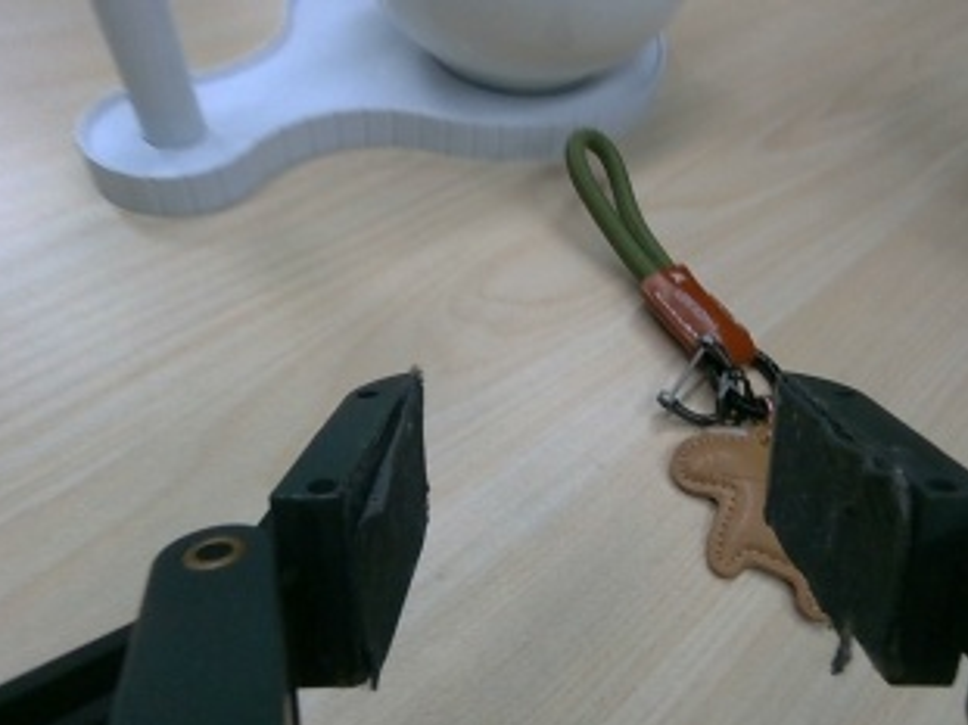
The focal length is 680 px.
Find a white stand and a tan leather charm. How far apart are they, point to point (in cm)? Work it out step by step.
White stand: at (185, 141), depth ≈ 21.7 cm
Tan leather charm: at (720, 458), depth ≈ 18.8 cm
Gap in the image plane ≈ 19.2 cm
Depth gap = 21.7 - 18.8 = 2.9 cm
Straight-line distance = sqrt(gap in the image plane^2 + depth gap^2) = sqrt(19.2^2 + 2.9^2) = 19.4 cm
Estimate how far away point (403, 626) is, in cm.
15.3
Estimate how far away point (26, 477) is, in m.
0.16
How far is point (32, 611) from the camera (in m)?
0.14
